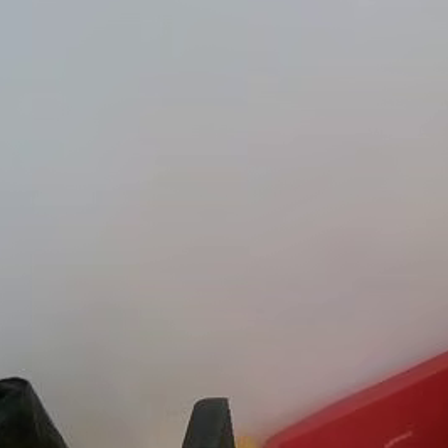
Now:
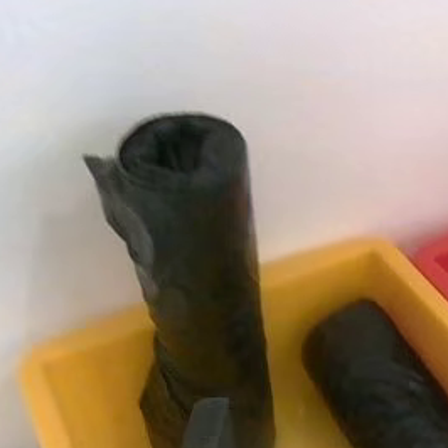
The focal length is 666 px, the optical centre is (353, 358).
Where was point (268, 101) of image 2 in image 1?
[89, 353]
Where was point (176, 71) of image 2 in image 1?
[5, 349]
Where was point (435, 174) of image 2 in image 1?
[276, 374]
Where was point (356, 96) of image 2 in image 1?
[168, 333]
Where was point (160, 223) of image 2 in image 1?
out of view
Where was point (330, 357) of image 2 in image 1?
out of view
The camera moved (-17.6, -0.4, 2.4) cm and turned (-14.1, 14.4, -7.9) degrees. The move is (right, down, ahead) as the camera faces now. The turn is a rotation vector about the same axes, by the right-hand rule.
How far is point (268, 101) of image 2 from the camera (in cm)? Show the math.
Same point in image 1: (89, 353)
Lens distortion: small
With the camera's turn undone = (89, 353) rotated by (14.1, -14.4, 7.9) degrees = (-133, 114)
Shift in x = -133 - 268 = -401 px
Pixels from centre = -133 - 353 = -486 px
Depth = (focal length · move right - pixels from centre · move ahead) / shift = (666 · (-17.6) - (-486) · 2.4) / (-401) = (-11721.6 - (-1166.4)) / (-401) = -10555.2 / (-401) = 26.3 cm
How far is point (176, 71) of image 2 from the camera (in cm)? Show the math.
Same point in image 1: (5, 349)
Lens distortion: small
With the camera's turn undone = (5, 349) rotated by (14.1, -14.4, 7.9) degrees = (-254, 87)
Shift in x = -254 - 176 = -430 px
Pixels from centre = -254 - 353 = -607 px
Depth = (focal length · move right - pixels from centre · move ahead) / shift = (666 · (-17.6) - (-607) · 2.4) / (-430) = (-11721.6 - (-1456.8)) / (-430) = -10264.8 / (-430) = 23.9 cm
